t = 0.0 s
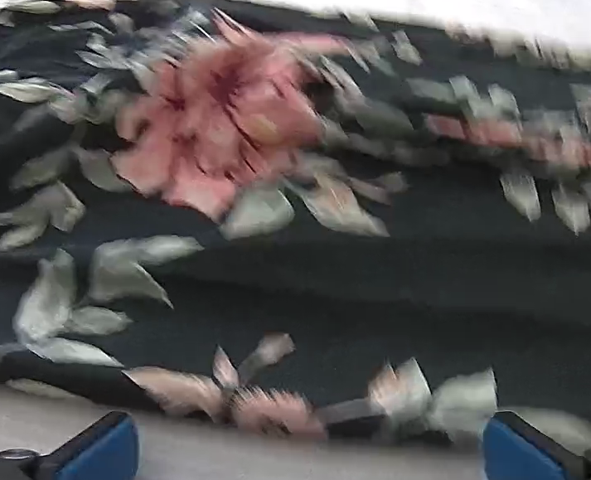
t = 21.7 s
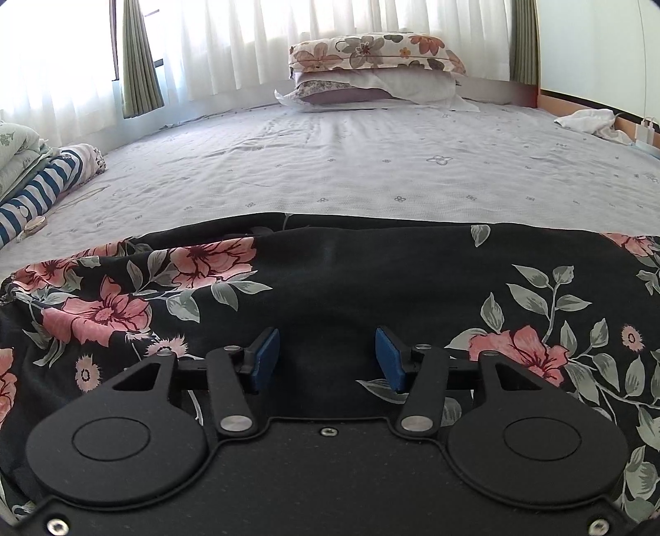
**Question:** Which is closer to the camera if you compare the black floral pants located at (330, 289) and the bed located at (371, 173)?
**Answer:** the black floral pants

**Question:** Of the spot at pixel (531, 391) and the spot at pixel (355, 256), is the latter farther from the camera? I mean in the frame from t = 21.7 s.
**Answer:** yes

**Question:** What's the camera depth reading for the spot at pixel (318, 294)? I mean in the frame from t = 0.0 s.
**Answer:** 8.6 in

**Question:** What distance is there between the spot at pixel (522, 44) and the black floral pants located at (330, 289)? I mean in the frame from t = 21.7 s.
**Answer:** 78.2 in

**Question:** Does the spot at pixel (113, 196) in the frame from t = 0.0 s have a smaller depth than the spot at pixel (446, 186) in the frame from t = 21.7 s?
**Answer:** yes

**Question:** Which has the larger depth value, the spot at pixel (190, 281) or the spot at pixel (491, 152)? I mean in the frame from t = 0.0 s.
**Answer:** the spot at pixel (491, 152)

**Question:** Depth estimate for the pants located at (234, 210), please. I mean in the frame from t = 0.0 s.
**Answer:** 10.2 in

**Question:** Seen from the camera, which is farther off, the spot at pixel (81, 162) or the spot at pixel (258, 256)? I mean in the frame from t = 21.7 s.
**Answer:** the spot at pixel (81, 162)

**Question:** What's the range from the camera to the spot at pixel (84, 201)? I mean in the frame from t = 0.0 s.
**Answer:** 10.3 in

